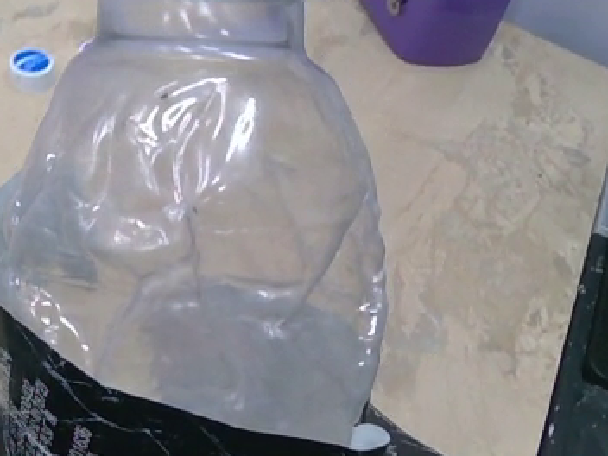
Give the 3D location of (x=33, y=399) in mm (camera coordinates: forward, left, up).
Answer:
(81, 34, -22)

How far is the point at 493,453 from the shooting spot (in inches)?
14.48

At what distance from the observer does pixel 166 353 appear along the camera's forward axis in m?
0.082

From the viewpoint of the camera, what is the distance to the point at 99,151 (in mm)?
89

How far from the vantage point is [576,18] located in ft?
2.245

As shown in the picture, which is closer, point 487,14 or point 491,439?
point 491,439

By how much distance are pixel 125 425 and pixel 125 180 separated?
0.104ft

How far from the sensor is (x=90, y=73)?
0.310 feet

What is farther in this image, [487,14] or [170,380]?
[487,14]

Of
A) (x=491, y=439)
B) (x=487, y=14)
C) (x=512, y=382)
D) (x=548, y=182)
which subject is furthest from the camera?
(x=487, y=14)

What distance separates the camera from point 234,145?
9.1cm

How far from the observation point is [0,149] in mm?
413

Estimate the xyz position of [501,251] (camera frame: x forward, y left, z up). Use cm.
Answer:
(47.1, -13.1, -1.7)

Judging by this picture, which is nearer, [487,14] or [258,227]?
[258,227]

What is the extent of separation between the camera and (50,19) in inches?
20.03

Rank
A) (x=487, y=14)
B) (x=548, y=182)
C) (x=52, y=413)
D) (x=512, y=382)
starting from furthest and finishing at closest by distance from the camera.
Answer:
(x=487, y=14), (x=548, y=182), (x=512, y=382), (x=52, y=413)

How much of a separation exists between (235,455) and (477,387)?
0.338m

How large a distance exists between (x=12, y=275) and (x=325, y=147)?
0.046 meters

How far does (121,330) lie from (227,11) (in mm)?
45

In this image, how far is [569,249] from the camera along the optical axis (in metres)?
0.491

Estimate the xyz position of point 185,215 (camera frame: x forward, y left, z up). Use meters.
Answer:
(0.087, 0.015, 0.002)

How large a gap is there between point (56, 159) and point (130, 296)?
0.075 feet

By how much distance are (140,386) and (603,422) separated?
0.381 metres
